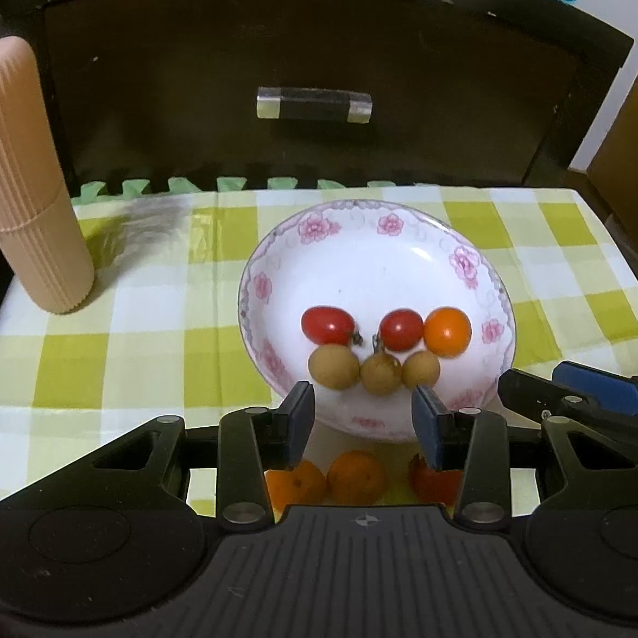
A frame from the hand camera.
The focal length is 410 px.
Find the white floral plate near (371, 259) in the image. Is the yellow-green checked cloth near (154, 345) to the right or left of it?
left

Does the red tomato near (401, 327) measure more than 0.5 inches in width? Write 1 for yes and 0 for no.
1

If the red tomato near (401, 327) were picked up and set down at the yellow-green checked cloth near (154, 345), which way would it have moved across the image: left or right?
left

